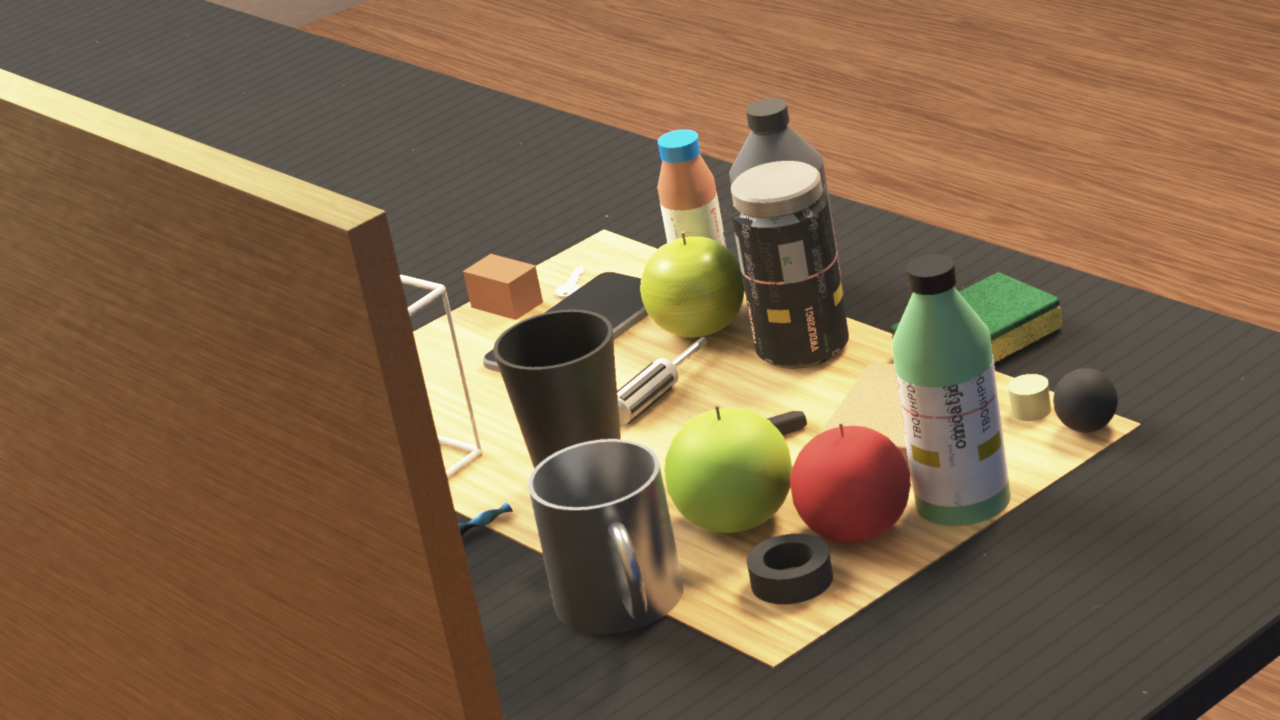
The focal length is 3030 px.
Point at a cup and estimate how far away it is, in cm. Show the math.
Position in the image: (560, 379)
Edge pixels: (510, 400), (614, 364)
Apparent span = sqrt((614 - 510)**2 + (400 - 364)**2) = 110 px
Real span ~ 7.4 cm
Depth = focal length * real span / apparent span = 3030 * 7.4 / 110 = 203.8 cm
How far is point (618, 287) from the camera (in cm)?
231.3
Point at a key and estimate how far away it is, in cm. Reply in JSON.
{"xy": [570, 284], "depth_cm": 234.4}
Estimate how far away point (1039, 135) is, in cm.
398.0
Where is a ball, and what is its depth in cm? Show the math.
Position in the image: (1085, 400)
Edge pixels: (1063, 423), (1107, 378)
Apparent span = sqrt((1107 - 1063)**2 + (423 - 378)**2) = 63 px
Real span ~ 4.1 cm
Depth = focal length * real span / apparent span = 3030 * 4.1 / 63 = 197.2 cm
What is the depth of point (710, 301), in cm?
219.8
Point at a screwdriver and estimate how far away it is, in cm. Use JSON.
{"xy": [651, 384], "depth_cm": 214.9}
